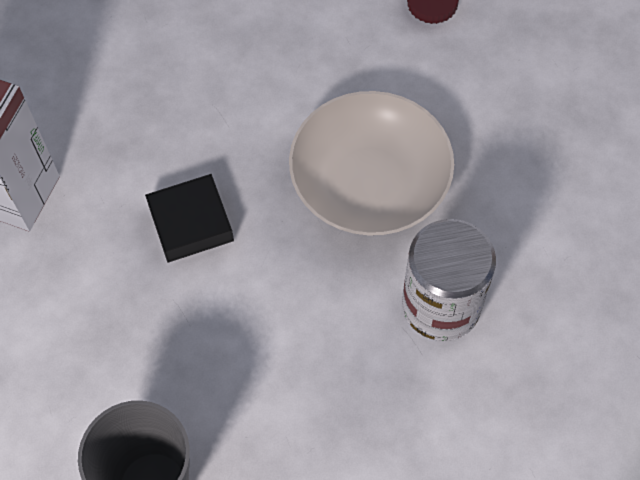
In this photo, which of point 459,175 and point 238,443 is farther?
point 459,175

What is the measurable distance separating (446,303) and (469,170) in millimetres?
207

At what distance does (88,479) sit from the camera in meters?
0.888

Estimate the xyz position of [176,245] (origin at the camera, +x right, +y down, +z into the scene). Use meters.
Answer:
(-0.134, 0.005, 1.058)

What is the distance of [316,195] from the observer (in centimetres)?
109.3

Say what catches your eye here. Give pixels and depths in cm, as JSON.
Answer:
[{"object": "box", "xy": [189, 218], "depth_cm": 107.0}, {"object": "bowl", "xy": [371, 163], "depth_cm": 111.8}]

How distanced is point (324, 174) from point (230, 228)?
0.372 ft

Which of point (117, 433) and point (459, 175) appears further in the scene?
point (459, 175)

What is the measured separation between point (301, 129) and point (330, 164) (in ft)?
0.155

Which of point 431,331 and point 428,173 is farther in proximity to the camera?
point 428,173

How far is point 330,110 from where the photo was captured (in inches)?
43.95

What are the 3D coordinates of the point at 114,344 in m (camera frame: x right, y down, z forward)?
(-0.189, 0.096, 1.043)

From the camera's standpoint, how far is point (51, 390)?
1.025 m

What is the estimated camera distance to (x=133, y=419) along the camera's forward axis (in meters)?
0.929

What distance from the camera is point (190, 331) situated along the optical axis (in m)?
1.048

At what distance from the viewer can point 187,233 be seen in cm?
106.3

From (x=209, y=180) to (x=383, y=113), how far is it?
7.33 inches

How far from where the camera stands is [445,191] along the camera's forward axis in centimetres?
106.9
